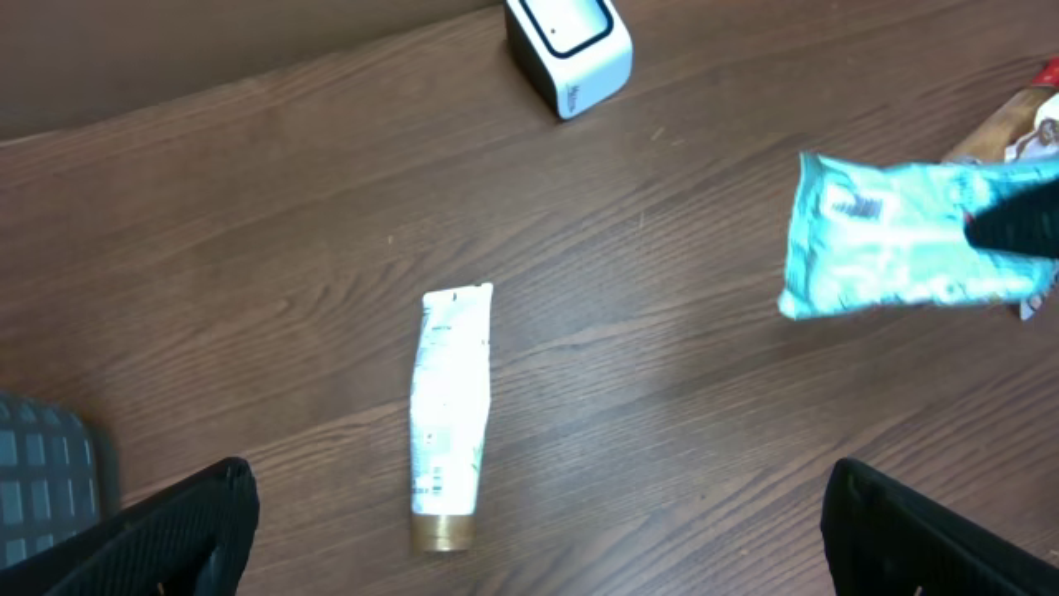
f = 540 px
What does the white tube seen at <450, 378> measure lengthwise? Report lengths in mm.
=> Roughly 213 millimeters.
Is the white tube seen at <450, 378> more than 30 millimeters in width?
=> yes
